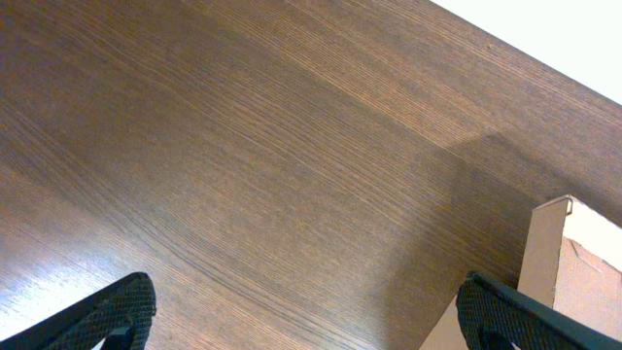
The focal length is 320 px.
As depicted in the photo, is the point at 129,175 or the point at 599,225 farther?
the point at 129,175

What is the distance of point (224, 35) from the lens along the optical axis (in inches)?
14.84

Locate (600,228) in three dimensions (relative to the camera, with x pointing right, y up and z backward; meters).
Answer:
(0.277, -0.051, -0.301)

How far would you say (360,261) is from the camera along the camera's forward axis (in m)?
0.366

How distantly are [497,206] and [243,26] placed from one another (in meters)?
0.370

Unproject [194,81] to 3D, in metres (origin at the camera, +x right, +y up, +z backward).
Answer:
(-0.140, 0.113, -0.374)

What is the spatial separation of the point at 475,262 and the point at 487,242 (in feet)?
0.087

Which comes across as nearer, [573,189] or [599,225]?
[599,225]

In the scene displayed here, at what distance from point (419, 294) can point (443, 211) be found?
100 mm

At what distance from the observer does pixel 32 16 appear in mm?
377

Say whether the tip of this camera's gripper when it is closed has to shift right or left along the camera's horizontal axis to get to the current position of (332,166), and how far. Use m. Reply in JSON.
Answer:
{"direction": "right", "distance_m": 0.025}

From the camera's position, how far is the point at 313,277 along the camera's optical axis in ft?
1.197

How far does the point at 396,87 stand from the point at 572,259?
25.8 centimetres

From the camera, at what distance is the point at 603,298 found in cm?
30.5

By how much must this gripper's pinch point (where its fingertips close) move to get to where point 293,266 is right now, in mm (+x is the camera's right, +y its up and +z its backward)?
(-21, -71, -270)

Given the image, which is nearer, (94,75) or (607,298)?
(607,298)

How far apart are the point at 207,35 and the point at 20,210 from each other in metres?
0.301

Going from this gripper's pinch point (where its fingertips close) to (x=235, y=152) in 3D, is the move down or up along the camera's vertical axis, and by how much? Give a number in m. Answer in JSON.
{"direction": "up", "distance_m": 0.062}

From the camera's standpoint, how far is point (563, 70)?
371 millimetres

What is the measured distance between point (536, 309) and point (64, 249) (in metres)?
0.454

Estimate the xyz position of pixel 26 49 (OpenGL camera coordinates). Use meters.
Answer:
(-0.343, 0.152, -0.375)

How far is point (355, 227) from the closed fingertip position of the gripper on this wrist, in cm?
27.8

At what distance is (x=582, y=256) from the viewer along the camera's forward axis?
0.322 m

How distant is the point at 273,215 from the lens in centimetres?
36.8

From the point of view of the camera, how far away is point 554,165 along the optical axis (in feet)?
1.219
